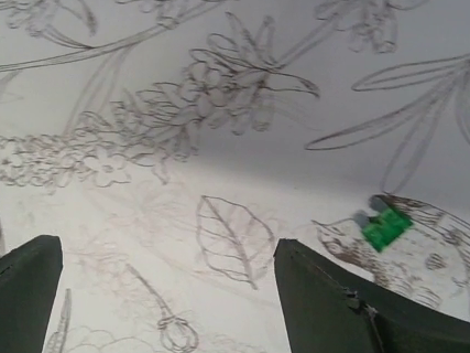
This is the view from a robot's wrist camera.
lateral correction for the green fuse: right
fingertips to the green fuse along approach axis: 0.025 m
